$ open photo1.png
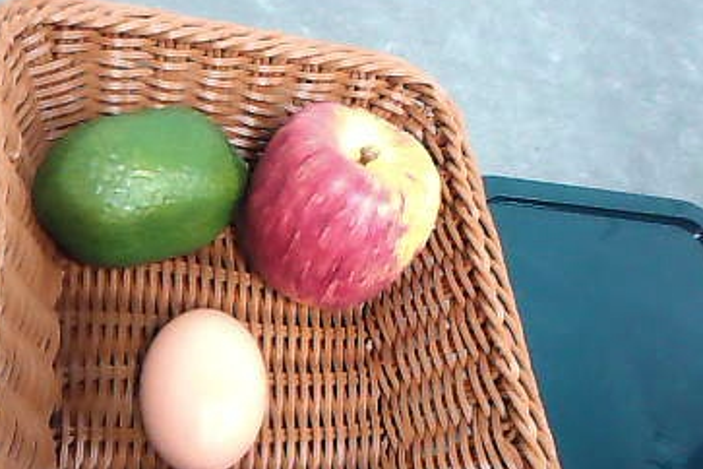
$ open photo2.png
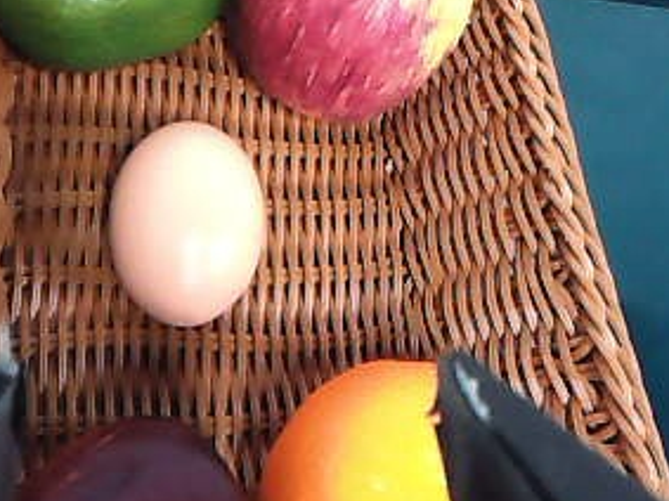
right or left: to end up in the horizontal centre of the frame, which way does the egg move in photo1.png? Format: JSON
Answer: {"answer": "right"}
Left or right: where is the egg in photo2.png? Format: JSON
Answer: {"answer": "left"}
